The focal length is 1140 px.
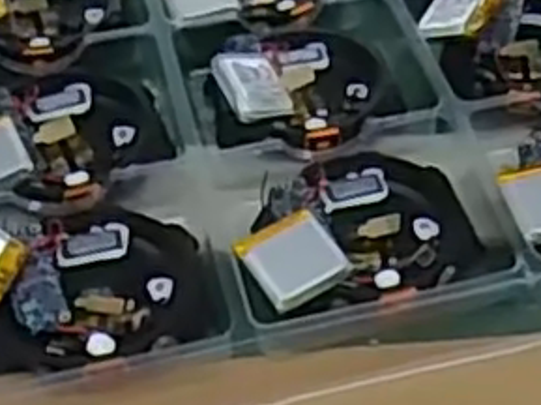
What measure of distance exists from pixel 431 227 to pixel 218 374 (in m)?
0.07

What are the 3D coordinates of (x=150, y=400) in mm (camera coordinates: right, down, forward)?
(-28, 47, 270)

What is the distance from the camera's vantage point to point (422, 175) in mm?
303

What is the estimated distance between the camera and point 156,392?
270 millimetres

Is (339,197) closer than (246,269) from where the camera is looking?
No

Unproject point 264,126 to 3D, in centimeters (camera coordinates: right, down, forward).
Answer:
(-0.1, -2.1, 31.8)

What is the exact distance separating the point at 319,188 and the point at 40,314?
78mm

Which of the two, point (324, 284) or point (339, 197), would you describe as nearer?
point (324, 284)

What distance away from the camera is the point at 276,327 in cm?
26.8

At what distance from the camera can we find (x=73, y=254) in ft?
0.96

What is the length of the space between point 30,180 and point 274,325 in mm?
82

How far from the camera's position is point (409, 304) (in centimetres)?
27.3

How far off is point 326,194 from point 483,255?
0.04 m

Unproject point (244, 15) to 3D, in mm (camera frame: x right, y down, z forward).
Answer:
(-8, -56, 349)

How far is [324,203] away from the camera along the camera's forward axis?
30.1 cm

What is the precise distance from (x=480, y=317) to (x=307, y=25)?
0.12m

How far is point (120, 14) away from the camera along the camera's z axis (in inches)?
14.25

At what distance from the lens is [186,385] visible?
27.2cm

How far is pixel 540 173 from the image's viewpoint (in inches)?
11.52
